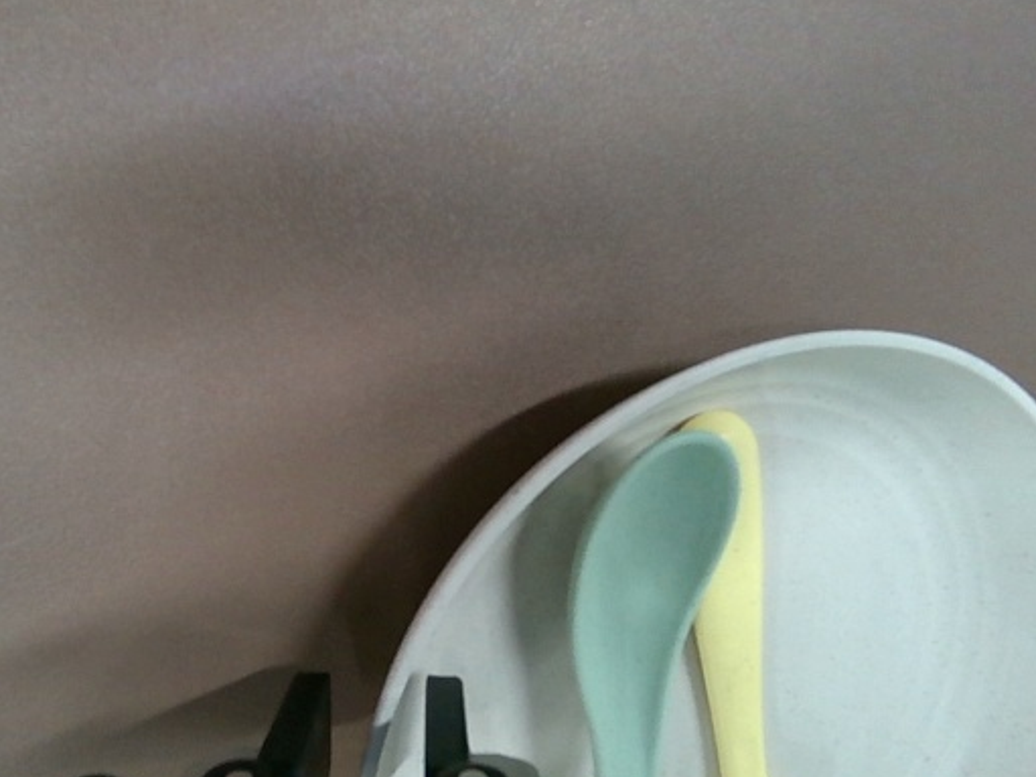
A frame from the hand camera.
From the camera's point of view, which is nearer: the spoon at (651, 548) or the plate?
Answer: the spoon
In the real world, how long is the spoon at (651, 548)?
Answer: 3 inches
The spoon at (651, 548) is how far from the plate at (913, 467)?
Answer: 3 inches
